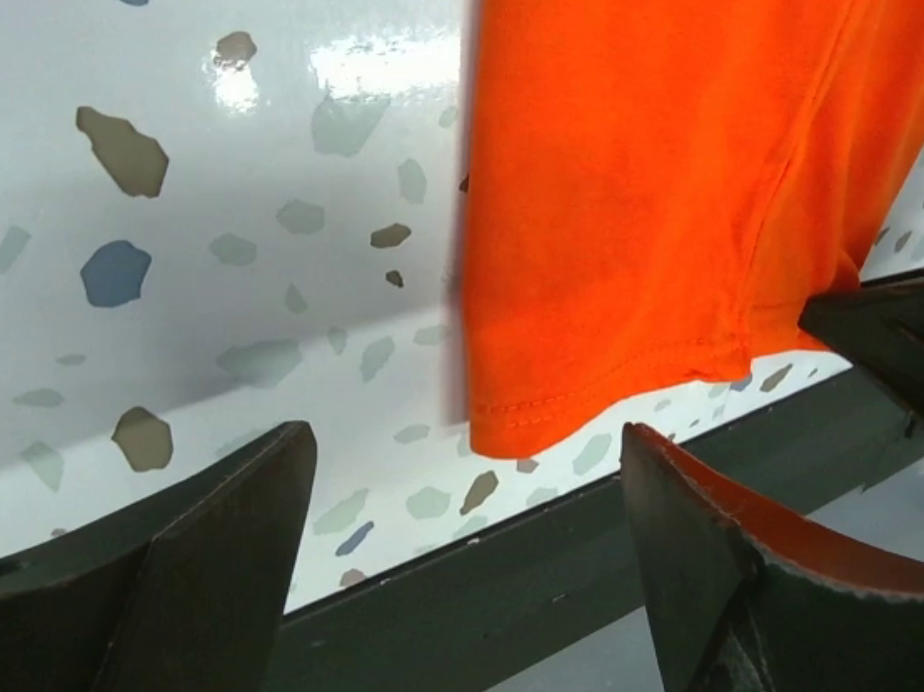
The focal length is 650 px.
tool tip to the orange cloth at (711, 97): 114 mm
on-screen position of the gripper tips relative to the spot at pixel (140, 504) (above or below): above
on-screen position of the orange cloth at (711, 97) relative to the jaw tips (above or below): above
